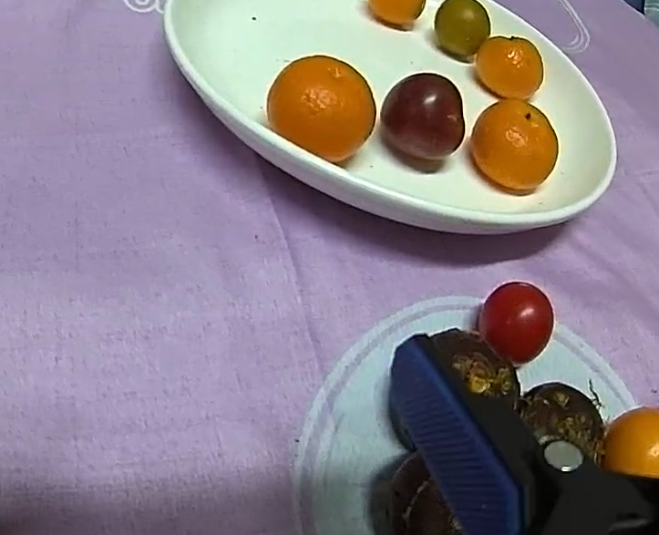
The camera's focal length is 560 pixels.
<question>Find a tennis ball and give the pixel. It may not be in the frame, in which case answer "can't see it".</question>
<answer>can't see it</answer>
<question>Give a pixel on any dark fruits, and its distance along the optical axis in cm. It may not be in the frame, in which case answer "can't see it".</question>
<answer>(488, 375), 18 cm</answer>
